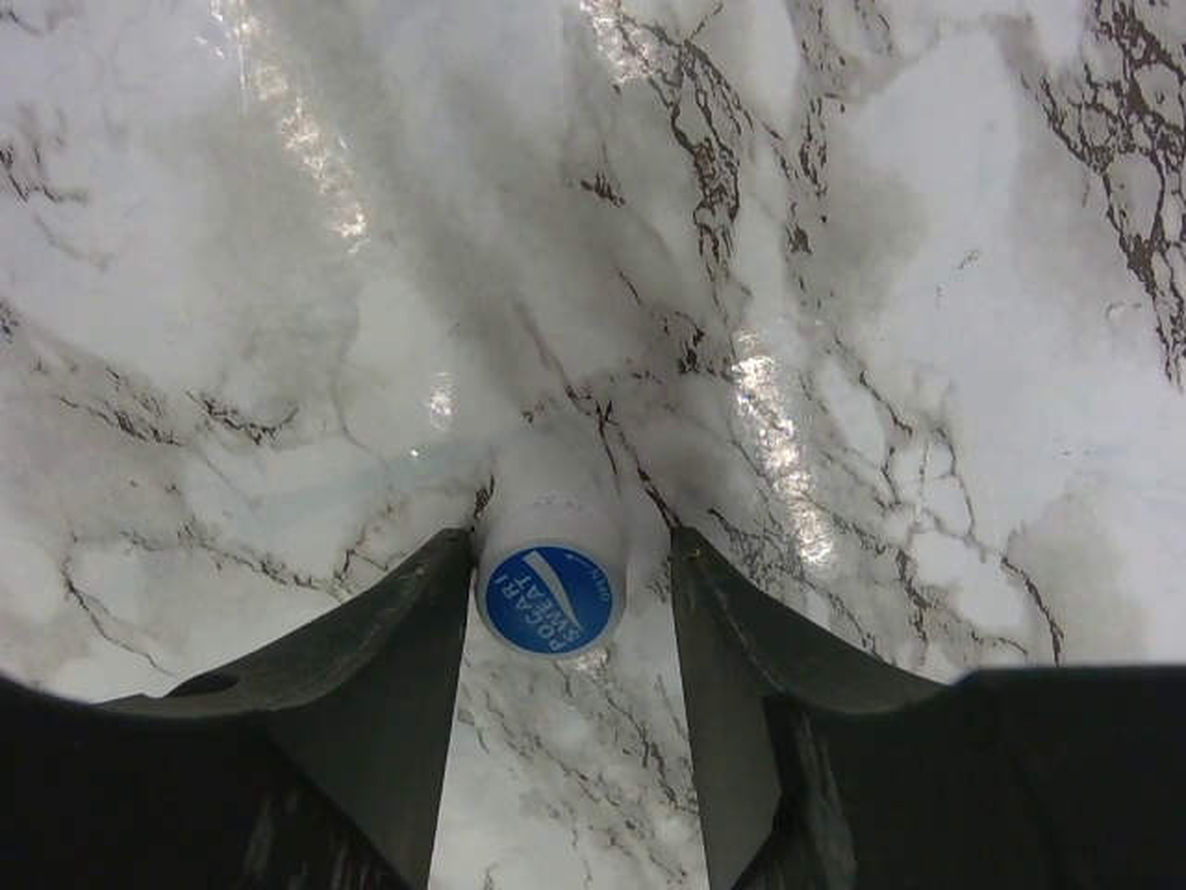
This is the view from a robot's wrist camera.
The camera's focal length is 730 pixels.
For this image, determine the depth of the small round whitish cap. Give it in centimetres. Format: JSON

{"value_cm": 13.3}

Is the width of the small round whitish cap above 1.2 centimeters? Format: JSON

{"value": true}

